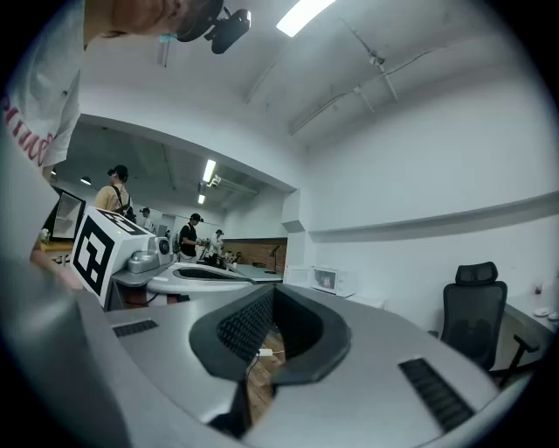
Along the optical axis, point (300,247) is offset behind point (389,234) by 0.81 m.
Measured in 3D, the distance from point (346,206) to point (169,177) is 6.08 m.
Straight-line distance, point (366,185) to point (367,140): 0.67 m.
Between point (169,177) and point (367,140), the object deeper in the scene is point (169,177).
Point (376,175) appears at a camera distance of 1.25 m.
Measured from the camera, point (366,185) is 1.33 m away.
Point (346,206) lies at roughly 1.50 m from the camera.
